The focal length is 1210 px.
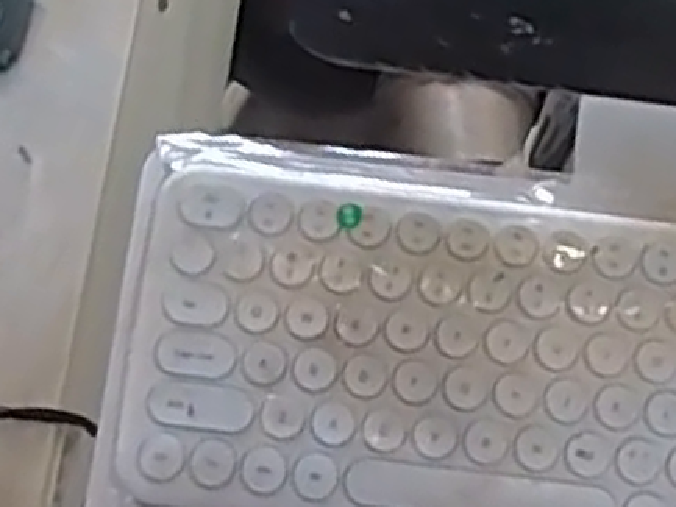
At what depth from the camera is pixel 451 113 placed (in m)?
1.528

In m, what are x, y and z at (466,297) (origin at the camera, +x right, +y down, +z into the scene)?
(0.049, 0.017, 0.459)

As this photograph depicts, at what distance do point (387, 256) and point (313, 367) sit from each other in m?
0.051

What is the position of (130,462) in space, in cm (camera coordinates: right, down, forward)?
(-7.6, 7.7, 44.6)

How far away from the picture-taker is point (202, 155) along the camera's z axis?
0.472 m

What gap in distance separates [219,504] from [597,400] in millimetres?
145

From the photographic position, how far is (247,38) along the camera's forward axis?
5.351 ft

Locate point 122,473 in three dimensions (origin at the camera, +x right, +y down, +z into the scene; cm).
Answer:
(-7.9, 8.1, 44.5)

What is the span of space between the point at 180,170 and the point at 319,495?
135mm

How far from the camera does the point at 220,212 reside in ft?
1.518

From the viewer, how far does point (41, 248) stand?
2.729ft

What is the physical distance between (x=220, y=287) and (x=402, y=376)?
2.99 inches

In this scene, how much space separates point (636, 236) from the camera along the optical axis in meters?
0.464

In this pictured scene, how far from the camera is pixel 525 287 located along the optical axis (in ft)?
1.504

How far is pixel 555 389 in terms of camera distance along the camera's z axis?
451 millimetres

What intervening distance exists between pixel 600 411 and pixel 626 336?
0.099 feet

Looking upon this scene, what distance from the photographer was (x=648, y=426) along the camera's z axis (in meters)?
0.448
